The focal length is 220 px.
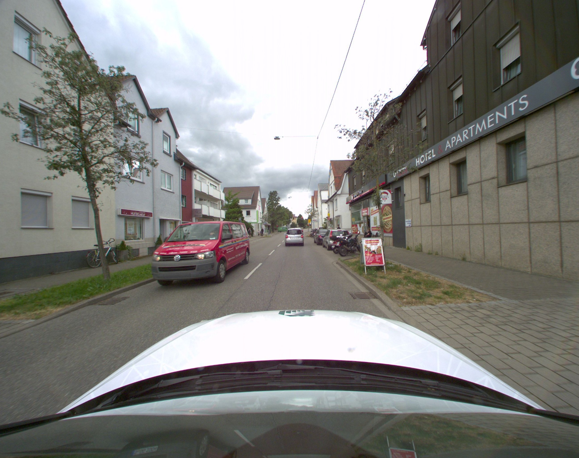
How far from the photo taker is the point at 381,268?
280 inches

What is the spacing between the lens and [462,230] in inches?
322

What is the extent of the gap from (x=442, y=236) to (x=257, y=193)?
49.5m

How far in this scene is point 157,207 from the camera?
593 inches

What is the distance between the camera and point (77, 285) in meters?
6.49

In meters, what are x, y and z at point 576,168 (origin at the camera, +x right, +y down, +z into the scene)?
(6.33, -1.29, 4.84)

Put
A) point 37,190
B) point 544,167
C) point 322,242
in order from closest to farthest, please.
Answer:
point 544,167, point 37,190, point 322,242

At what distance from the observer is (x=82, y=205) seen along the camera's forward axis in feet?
31.7

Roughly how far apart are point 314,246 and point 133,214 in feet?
41.5

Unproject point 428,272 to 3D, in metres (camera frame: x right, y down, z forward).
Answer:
(4.15, 1.34, 6.67)

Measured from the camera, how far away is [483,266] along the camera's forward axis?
690 cm

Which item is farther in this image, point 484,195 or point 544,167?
point 484,195

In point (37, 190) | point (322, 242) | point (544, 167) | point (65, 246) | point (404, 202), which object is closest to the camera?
point (544, 167)

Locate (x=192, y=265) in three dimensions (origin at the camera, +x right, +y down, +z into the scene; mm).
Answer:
(-2962, 1102, 6368)

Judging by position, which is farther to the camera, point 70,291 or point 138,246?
point 138,246

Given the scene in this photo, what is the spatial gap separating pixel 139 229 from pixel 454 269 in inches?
646

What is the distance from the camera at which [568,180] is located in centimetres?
499

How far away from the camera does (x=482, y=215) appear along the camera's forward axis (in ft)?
24.0

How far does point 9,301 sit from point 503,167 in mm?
13751

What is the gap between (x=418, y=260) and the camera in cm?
865

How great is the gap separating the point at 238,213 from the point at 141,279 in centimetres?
4022

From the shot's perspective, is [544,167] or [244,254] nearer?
[544,167]

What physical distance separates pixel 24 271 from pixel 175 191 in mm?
11089
